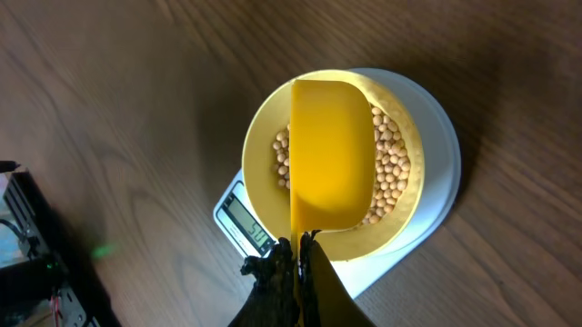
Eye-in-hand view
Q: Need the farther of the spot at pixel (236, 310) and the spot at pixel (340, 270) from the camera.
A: spot at pixel (236, 310)
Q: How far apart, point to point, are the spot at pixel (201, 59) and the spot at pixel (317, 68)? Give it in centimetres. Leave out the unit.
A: 14.2
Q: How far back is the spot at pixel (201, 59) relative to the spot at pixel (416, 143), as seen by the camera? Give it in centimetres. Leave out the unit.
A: 17.2
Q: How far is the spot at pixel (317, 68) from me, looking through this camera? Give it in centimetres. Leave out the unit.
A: 27.0
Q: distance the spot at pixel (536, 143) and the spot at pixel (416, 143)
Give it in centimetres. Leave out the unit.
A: 10.9
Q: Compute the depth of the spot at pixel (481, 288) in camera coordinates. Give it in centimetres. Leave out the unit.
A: 21.8
